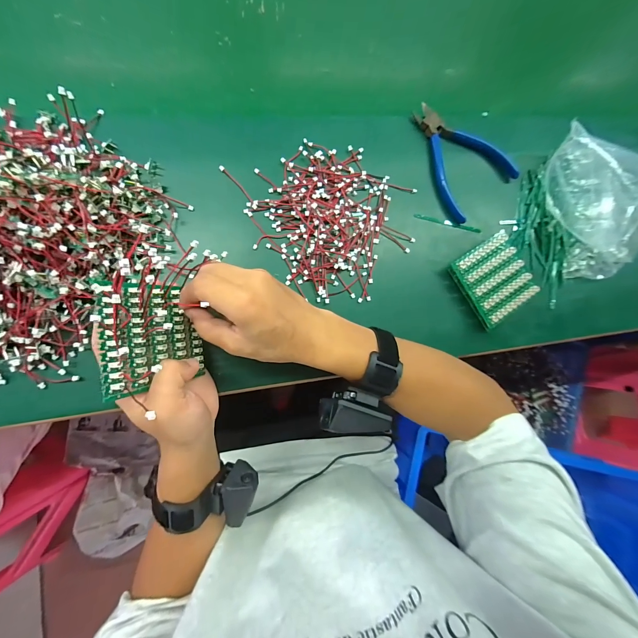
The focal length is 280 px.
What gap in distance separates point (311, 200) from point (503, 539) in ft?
1.159

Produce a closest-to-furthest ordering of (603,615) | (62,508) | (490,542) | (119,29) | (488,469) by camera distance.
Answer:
(603,615)
(490,542)
(488,469)
(119,29)
(62,508)

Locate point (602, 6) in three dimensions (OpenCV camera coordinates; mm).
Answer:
(715, -789, 714)

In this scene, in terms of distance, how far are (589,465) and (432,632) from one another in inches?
35.21

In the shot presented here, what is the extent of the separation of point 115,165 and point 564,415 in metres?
1.089

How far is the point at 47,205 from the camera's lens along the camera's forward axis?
23.4 cm

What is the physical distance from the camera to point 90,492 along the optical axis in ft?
2.570

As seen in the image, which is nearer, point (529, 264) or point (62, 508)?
point (529, 264)

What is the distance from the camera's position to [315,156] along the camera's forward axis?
0.316 metres

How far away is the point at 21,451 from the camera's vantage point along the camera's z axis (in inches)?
18.05

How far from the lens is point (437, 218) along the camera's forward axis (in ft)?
1.115

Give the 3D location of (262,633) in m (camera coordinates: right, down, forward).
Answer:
(-0.044, 0.248, 0.223)

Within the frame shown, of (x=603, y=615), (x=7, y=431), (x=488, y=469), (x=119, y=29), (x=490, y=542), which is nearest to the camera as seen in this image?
(x=603, y=615)

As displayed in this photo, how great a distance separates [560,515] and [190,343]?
338 millimetres

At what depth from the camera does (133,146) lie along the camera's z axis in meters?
0.292

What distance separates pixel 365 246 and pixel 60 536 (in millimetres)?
1232

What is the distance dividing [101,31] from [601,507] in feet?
4.505

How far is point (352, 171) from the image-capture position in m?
0.324

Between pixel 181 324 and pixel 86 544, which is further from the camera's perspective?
pixel 86 544

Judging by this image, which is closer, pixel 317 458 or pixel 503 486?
pixel 503 486

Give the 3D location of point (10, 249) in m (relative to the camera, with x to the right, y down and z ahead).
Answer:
(-0.246, -0.056, 0.225)

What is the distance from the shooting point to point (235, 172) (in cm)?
30.7

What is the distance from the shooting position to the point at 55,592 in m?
0.840
